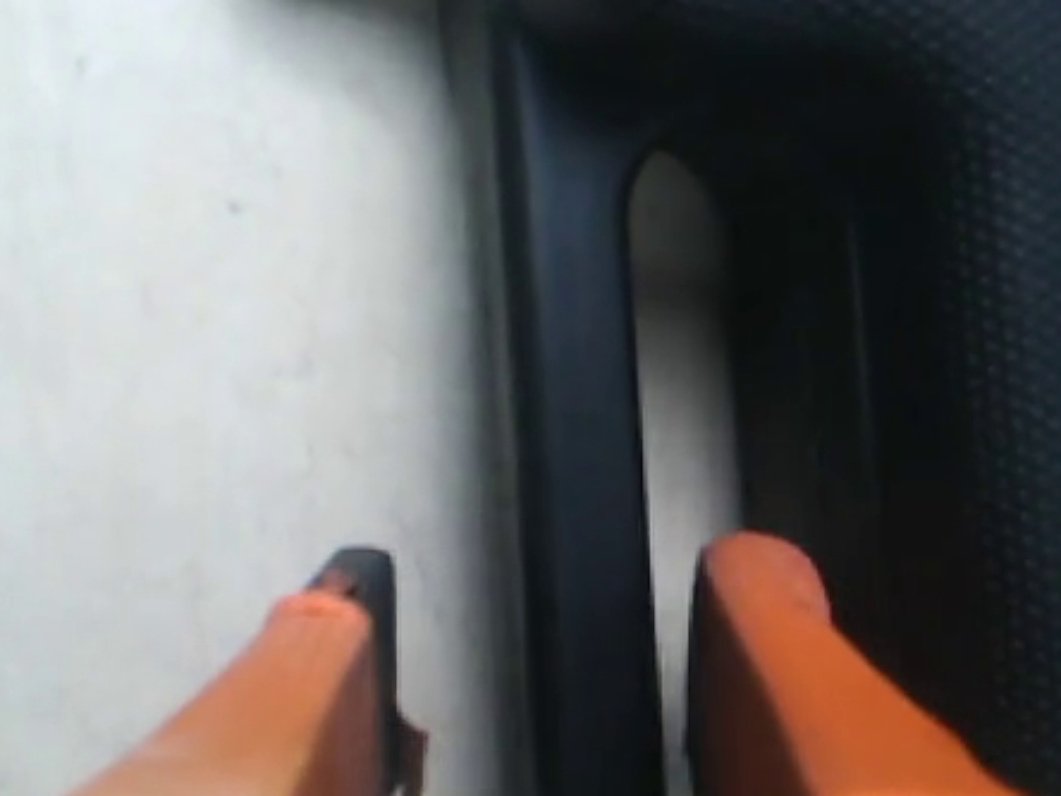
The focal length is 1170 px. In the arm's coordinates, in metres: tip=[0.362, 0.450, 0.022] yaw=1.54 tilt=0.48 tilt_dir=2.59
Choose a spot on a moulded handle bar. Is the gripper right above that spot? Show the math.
Moulded handle bar: pixel (574, 390)
Where the gripper would land: (549, 629)
Offset right in the picture ≈ 0.000 m
Offset up in the picture ≈ 0.025 m
Picture right, in the arm's axes = (cos(yaw), sin(yaw)) = (cos(1.54), sin(1.54)) = (0.031, 1.000)
Picture up, in the arm's axes = (-sin(yaw), cos(yaw)) = (-1.000, 0.031)
Move = offset right × picture right + offset up × picture up = 0.000 × (0.031, 1.000) + 0.025 × (-1.000, 0.031) = (-0.025, 0.001) m
New position = tip + move = (0.362, 0.450) + (-0.025, 0.001) = (0.337, 0.451) m
Distance to move = √((-0.025)² + 0.001²) = 0.025 m
Lined up (within 0.02 m)? 0.025 ≥ 0.02, so no
